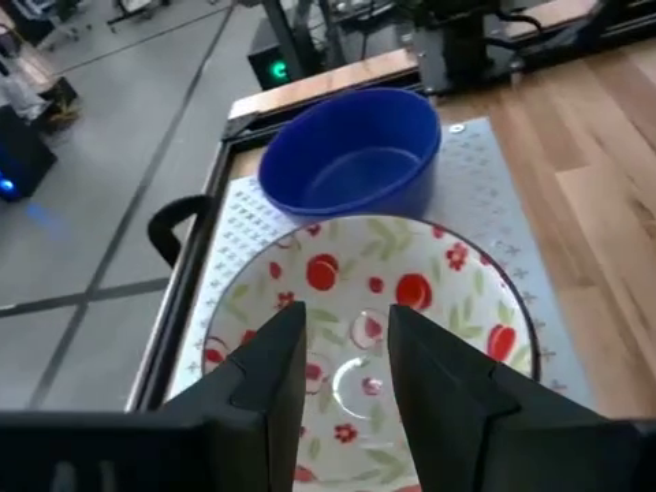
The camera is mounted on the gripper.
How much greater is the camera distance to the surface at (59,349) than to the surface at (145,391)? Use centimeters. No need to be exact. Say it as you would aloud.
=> One hundred forty-one centimetres.
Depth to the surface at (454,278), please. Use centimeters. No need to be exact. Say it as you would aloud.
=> Eighteen centimetres.
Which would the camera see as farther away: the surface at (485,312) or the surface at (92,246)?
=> The surface at (92,246).
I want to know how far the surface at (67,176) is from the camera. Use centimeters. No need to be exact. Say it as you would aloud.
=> Three hundred eight centimetres.
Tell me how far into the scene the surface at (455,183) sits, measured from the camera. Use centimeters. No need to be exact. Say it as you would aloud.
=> Thirty centimetres.
